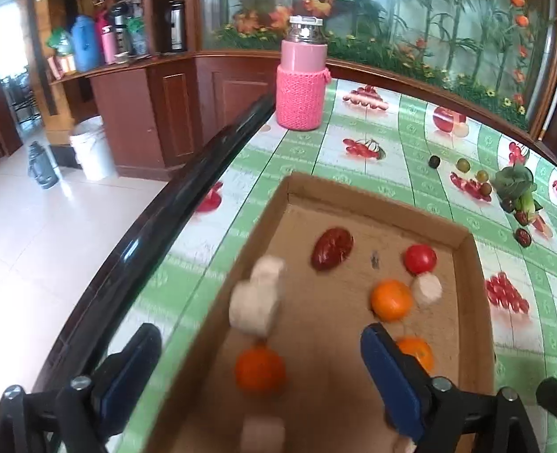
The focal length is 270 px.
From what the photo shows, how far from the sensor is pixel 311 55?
1.089ft

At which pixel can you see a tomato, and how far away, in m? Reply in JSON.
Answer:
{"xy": [421, 258], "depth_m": 0.215}

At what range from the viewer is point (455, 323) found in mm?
196

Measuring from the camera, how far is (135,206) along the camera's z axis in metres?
1.336

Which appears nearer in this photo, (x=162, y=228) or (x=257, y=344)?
(x=257, y=344)

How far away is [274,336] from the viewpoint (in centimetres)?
18.2

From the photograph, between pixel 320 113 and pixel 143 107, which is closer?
pixel 320 113

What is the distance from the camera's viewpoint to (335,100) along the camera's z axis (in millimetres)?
510

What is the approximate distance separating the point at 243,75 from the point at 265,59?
0.449 ft

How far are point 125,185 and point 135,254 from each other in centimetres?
150.8

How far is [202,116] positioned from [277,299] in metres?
1.385

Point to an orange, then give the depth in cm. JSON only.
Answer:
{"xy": [260, 372], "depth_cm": 14.2}

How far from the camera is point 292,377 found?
161 mm

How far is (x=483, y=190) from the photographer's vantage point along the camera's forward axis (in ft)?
1.152

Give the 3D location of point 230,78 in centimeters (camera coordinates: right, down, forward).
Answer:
(-21.6, -72.0, 116.6)

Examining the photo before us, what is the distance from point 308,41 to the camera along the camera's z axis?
12.67 inches

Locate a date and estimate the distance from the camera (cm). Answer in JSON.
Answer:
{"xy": [332, 249], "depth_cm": 21.6}

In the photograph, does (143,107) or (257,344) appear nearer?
(257,344)

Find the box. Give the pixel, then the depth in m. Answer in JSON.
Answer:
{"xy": [472, 255], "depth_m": 0.215}

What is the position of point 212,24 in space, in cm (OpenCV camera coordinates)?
(-29.4, -99.4, 103.4)

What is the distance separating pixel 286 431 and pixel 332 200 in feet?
0.682
